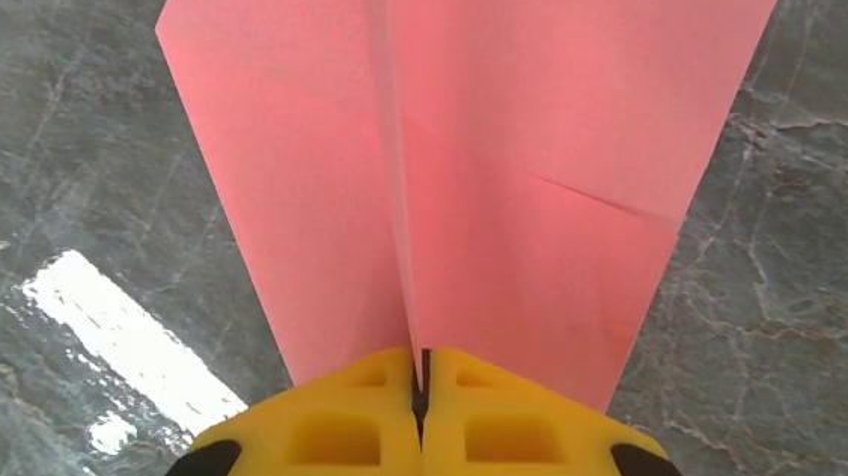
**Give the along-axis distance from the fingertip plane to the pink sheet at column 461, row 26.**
1.3 in

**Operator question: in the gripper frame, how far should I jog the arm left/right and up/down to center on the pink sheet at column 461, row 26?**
0.2 in to the right, 1.9 in up

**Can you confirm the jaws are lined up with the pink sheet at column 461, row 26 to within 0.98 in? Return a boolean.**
false

